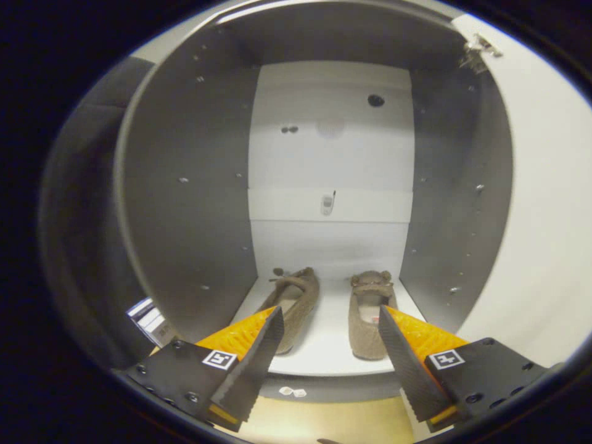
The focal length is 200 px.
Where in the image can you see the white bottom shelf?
[327,345]

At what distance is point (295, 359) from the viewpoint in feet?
0.719

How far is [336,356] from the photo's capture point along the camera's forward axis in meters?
0.216

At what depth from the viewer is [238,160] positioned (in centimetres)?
36.2

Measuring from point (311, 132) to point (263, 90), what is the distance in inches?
6.99

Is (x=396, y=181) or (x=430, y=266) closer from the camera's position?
(x=430, y=266)

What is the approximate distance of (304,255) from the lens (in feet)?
1.452

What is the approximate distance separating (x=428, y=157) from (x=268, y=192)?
0.322m

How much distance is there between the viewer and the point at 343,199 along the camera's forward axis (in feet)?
1.305

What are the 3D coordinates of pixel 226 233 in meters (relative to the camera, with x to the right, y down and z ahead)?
(-0.120, 0.021, 0.330)

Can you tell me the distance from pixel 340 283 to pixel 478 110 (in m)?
0.453

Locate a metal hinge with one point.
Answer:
(478, 52)

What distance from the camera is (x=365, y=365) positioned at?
0.624 feet

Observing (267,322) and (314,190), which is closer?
(267,322)

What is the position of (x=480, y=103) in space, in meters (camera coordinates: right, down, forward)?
(0.194, -0.164, 0.114)

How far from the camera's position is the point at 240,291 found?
1.196 feet

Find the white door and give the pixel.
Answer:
[562,234]

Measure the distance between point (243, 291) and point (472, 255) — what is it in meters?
0.395

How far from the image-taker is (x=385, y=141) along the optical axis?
357 mm
